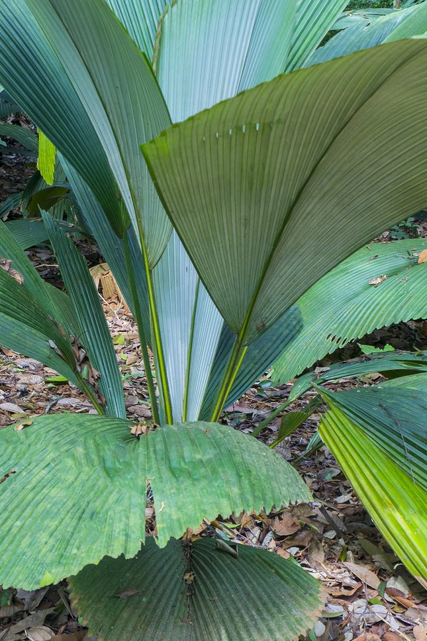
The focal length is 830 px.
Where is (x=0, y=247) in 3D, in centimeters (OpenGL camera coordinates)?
(-28, 10, -108)

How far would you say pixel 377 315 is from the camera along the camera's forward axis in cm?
157

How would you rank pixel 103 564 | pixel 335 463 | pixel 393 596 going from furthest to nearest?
1. pixel 335 463
2. pixel 393 596
3. pixel 103 564

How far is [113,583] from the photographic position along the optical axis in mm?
970

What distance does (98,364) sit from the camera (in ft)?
3.88

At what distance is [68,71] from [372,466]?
0.59 meters

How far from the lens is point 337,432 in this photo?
3.54 ft

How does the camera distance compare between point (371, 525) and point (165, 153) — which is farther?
point (371, 525)

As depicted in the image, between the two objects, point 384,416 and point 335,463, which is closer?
point 384,416

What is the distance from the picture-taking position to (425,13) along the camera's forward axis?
0.85 meters

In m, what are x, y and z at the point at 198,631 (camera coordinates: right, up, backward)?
(-0.02, -0.33, -0.92)

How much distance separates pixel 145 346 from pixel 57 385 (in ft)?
2.53

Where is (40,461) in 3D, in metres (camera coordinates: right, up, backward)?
(-0.16, -0.12, -0.75)

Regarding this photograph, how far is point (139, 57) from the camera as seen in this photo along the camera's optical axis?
2.42 feet

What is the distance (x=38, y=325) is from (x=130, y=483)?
15.3 inches

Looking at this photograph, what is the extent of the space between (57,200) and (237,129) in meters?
1.39

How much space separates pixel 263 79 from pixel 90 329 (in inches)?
18.1

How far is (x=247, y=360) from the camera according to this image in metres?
1.18

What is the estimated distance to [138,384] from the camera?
184 cm

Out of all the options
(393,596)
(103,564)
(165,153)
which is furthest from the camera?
(393,596)

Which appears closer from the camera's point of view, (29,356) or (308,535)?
(29,356)

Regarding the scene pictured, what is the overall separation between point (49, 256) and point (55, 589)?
1524 millimetres

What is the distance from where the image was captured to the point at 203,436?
0.80 meters
